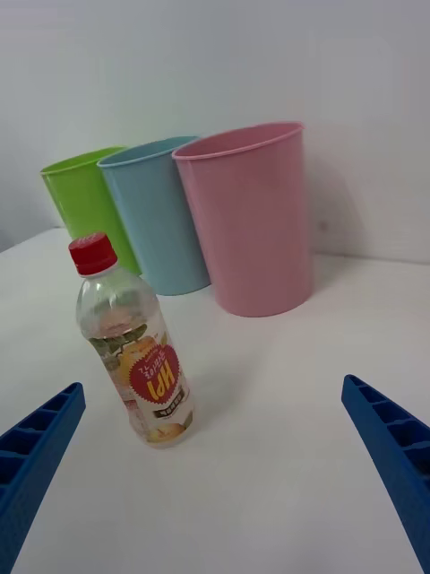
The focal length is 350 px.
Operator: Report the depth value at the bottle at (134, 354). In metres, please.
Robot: 0.283
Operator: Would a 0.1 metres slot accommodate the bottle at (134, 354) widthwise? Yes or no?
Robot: Yes.
